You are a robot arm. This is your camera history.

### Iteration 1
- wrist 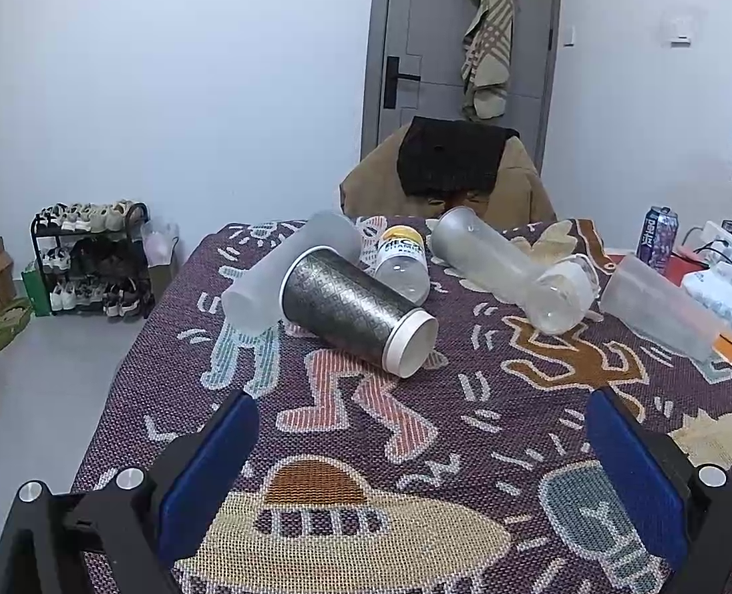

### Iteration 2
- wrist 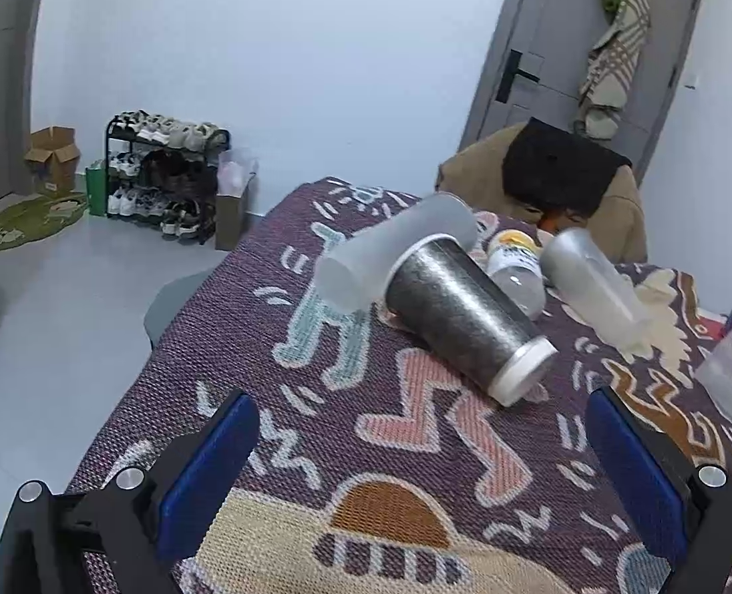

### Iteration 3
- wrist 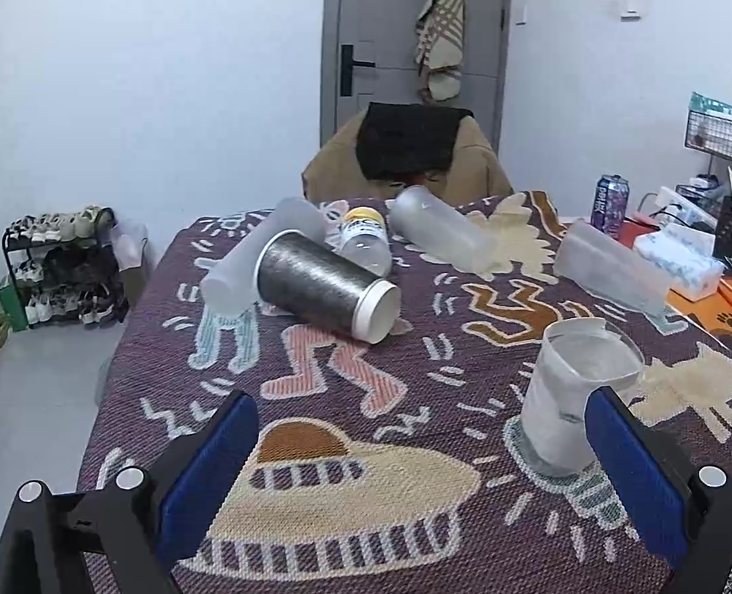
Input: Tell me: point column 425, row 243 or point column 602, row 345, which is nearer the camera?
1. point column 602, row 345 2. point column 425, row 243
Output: 1
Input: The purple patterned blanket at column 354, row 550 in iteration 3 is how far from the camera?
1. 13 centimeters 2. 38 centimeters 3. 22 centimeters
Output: 3
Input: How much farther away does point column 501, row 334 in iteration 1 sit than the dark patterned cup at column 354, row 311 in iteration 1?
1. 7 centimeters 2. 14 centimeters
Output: 1
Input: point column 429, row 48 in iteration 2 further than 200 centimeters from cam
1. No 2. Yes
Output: 1
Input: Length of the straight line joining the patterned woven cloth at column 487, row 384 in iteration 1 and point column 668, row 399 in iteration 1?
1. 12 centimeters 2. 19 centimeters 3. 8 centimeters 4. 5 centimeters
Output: 2
